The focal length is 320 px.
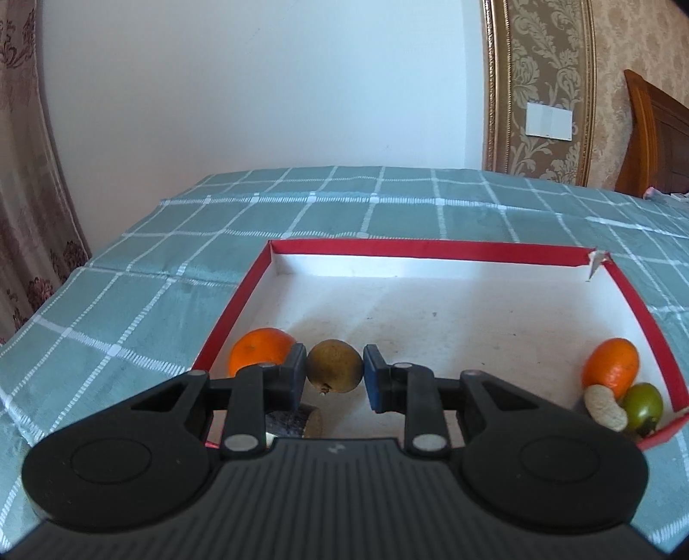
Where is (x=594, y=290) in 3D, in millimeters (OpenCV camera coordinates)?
(244, 16, 231)

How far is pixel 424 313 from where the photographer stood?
0.233 m

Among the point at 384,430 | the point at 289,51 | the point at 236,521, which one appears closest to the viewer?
the point at 236,521

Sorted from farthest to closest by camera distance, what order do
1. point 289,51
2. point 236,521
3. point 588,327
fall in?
point 289,51 > point 588,327 > point 236,521

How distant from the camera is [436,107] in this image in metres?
0.715

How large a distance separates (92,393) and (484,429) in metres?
0.257

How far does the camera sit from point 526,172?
2.367 feet

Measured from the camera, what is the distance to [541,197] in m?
0.429

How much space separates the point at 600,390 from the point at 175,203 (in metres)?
0.605

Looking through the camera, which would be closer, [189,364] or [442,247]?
[189,364]

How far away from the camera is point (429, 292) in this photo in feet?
0.824

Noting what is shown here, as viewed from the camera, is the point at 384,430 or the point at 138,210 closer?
the point at 384,430

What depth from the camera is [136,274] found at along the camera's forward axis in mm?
320

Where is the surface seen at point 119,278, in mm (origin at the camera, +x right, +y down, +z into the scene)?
(-251, 7, 312)

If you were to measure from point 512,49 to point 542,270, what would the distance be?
660mm

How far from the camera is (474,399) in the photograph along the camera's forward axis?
0.076m

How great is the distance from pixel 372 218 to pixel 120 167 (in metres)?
0.773

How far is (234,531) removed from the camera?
0.036 meters

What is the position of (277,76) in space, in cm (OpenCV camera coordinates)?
(-13.8, -47.0, 65.6)

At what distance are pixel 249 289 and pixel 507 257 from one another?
8.51 inches

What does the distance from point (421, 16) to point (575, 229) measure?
629 mm

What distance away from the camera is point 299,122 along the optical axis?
72.3 cm

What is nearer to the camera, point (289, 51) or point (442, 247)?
point (442, 247)
